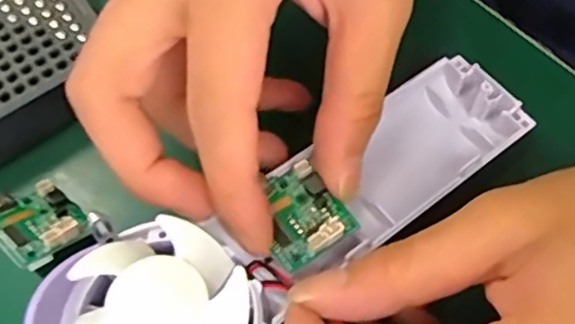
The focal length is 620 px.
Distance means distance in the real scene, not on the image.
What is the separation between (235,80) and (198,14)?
21 millimetres

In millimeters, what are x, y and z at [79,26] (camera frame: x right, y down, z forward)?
(-80, -52, 249)

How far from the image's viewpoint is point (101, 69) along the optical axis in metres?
0.17

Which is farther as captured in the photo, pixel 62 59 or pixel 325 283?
pixel 62 59

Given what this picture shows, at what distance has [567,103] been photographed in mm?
335

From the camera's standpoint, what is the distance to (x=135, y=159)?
0.18 meters

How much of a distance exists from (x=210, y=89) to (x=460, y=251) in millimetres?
80

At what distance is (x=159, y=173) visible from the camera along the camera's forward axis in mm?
183

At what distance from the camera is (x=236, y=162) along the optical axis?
171 millimetres

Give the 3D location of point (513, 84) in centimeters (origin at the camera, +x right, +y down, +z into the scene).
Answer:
(12.9, -4.4, 34.9)

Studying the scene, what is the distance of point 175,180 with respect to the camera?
7.28 inches

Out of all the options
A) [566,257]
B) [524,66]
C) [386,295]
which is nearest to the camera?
[566,257]

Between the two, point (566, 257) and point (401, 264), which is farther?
point (401, 264)

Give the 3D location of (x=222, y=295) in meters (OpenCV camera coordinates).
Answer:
(-0.018, 0.036, 0.167)

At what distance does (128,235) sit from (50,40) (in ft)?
0.32

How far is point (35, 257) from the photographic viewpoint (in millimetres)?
211

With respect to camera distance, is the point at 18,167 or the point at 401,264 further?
the point at 18,167

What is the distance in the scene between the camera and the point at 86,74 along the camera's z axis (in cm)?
17.5

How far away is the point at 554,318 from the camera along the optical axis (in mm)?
137

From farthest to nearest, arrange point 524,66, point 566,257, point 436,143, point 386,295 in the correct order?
point 524,66 → point 436,143 → point 386,295 → point 566,257

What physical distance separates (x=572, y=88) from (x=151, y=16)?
0.25 metres

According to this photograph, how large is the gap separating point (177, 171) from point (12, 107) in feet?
0.25
